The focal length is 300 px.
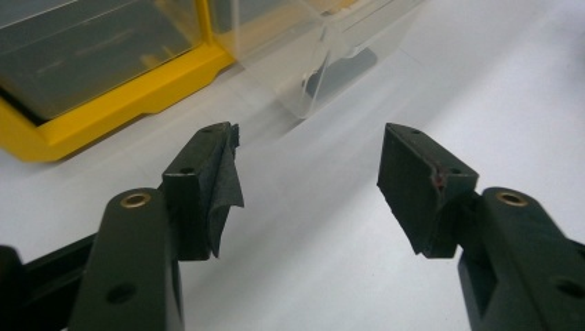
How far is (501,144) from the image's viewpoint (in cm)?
24.4

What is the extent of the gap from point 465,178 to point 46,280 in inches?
4.05

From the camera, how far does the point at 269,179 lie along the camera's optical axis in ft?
0.677

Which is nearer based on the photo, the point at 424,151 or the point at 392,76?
the point at 424,151

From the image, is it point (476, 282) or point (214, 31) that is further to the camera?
point (214, 31)

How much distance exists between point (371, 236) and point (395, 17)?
13.0 cm

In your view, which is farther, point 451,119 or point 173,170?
point 451,119

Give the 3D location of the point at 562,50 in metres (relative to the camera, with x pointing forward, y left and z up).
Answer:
(0.307, -0.277, 0.119)

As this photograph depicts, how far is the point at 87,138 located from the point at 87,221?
0.052 m

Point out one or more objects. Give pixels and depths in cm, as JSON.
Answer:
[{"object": "drawer", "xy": [311, 62], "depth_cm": 15.5}]

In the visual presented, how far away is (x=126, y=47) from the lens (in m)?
0.186

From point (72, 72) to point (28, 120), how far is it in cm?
3.5

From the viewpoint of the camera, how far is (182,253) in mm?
85

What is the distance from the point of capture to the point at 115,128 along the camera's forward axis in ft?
0.686

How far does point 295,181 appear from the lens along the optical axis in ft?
0.684

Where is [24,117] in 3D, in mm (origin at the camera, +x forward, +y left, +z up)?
(156, 141, 25)

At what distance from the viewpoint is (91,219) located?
0.180 meters

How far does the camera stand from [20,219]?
17.6 cm
